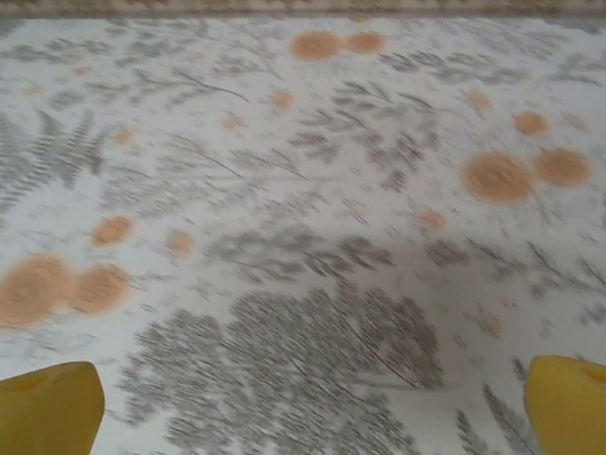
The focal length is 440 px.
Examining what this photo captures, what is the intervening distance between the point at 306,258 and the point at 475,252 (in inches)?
3.64

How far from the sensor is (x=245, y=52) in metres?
0.355

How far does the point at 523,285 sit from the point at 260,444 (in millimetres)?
151

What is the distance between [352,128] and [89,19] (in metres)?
0.287

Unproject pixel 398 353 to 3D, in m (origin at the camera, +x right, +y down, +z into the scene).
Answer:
(0.046, 0.061, 0.213)

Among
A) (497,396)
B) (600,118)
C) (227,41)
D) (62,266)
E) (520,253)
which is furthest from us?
(227,41)

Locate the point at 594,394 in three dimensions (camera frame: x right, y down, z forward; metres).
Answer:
(0.049, 0.028, 0.073)

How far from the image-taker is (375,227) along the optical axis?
0.831 ft

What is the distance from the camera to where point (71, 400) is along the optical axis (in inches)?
3.34

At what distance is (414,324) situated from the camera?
22.0cm

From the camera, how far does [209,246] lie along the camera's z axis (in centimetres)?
25.6

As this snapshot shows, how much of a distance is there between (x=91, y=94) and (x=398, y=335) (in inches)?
11.54

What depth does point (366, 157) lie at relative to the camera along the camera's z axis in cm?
28.2

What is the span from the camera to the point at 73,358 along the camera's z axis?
227 millimetres

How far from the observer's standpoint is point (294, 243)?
0.828ft

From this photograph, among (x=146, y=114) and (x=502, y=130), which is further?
(x=146, y=114)

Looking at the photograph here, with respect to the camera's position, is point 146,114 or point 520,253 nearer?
point 520,253

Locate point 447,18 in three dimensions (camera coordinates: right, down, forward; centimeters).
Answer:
(12.1, -17.5, 35.8)

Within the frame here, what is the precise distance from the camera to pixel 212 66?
0.348 metres

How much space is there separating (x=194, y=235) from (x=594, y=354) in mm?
216

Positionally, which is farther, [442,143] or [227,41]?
[227,41]

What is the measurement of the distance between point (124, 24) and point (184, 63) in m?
0.094

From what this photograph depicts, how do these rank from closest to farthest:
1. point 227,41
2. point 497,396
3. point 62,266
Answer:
point 497,396
point 62,266
point 227,41
